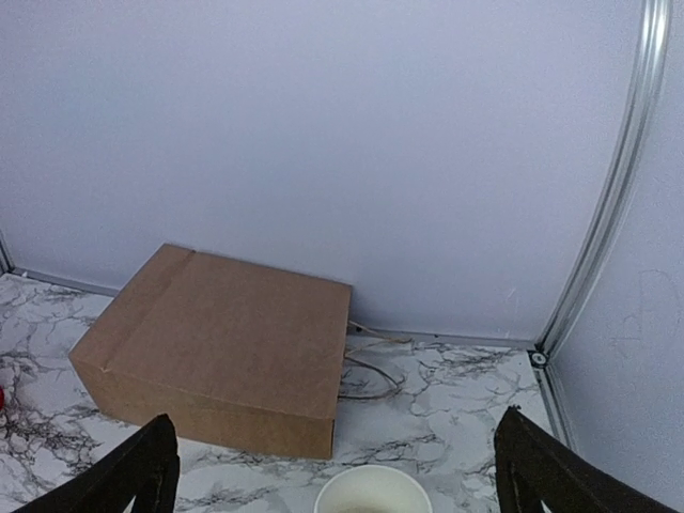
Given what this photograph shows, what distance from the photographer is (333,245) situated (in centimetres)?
53.2

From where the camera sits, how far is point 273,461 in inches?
15.02

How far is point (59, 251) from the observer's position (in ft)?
2.022

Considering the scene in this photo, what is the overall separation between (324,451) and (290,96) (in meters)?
0.427

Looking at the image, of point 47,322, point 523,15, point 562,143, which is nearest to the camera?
point 523,15

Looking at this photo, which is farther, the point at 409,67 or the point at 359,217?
the point at 359,217

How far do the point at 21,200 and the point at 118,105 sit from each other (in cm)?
35.5

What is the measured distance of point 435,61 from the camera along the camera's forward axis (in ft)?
1.277

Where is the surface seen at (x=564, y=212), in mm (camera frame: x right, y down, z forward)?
(335, -60, 461)

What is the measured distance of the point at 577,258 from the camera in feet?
1.617

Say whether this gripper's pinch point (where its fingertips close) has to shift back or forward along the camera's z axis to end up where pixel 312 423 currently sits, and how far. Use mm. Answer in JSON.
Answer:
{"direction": "forward", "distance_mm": 255}

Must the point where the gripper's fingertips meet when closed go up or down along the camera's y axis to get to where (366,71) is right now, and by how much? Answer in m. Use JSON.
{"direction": "up", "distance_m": 0.271}

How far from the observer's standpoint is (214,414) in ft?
1.158

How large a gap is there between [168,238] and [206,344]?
0.250m

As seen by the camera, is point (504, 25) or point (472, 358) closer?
point (504, 25)

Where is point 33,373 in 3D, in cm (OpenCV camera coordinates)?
(-47.3, 18.9, 42.6)

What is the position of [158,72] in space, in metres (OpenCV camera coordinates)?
(-0.242, -0.250, 0.429)

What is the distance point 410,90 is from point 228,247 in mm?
349

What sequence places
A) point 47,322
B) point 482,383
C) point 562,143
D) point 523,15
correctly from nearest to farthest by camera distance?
1. point 523,15
2. point 562,143
3. point 482,383
4. point 47,322

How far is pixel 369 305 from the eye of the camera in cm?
58.2

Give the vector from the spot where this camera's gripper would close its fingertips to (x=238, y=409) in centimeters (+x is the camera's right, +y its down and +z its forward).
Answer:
(-9.4, 10.1, 23.9)

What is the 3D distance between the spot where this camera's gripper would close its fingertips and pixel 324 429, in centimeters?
29.0

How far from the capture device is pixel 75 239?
594 millimetres

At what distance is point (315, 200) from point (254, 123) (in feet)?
0.436

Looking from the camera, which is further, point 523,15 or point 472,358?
point 472,358

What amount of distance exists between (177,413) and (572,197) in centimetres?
58.7

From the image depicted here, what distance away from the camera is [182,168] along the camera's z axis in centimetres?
49.8
